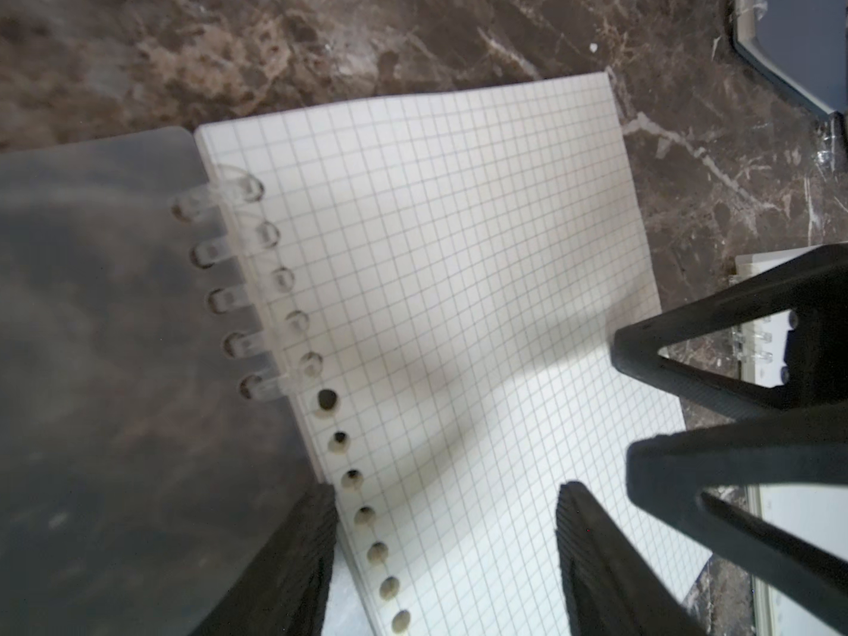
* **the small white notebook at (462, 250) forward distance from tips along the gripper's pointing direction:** 0.049 m
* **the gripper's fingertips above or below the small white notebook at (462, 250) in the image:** below
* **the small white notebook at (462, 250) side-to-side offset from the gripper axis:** right by 0.005 m
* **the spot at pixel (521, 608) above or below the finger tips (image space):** below
